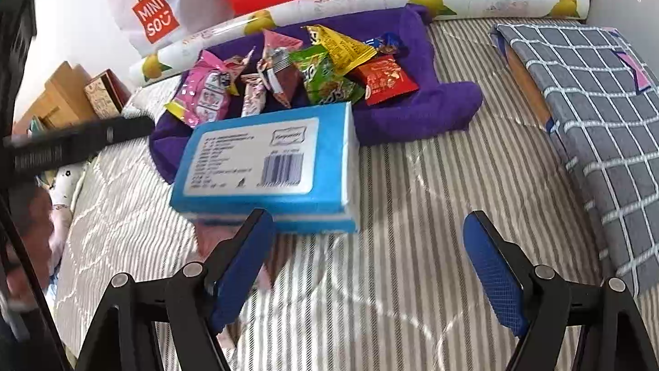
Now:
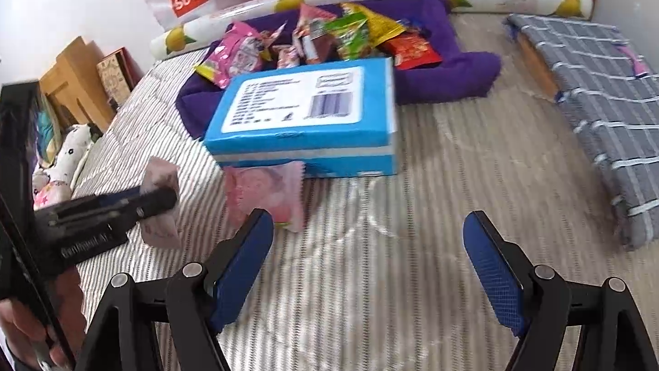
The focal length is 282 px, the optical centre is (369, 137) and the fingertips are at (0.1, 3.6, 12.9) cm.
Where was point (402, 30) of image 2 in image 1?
[373, 53]
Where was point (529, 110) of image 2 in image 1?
[514, 142]
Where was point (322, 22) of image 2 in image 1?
[286, 51]
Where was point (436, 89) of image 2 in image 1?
[407, 130]
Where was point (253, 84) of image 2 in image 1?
[211, 138]
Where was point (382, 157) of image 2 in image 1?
[340, 221]
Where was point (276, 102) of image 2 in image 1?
[231, 164]
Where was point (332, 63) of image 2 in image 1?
[289, 111]
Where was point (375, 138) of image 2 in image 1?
[329, 208]
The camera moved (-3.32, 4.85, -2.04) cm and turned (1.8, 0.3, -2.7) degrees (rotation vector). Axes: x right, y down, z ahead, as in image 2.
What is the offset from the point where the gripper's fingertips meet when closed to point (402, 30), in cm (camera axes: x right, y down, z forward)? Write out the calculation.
In image 1: (373, 53)
Lens distortion: too large to triangulate
Estimated depth ≈ 33.0 cm
Right of the camera ≈ 4.1 cm
Down from the camera ≈ -13.2 cm
From the fingertips = (right, down, depth) - fingertips = (4.1, -13.2, 33.0) - (0.1, 3.6, 12.9) = (4.0, -16.8, 20.1) cm
Between the fingers? no
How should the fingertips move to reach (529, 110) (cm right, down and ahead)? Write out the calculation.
In image 1: (514, 142)
Lens distortion: too large to triangulate
Estimated depth ≈ 26.1 cm
Right of the camera ≈ 16.8 cm
Down from the camera ≈ -2.9 cm
From the fingertips = (right, down, depth) - fingertips = (16.8, -2.9, 26.1) - (0.1, 3.6, 12.9) = (16.7, -6.5, 13.2) cm
Between the fingers? no
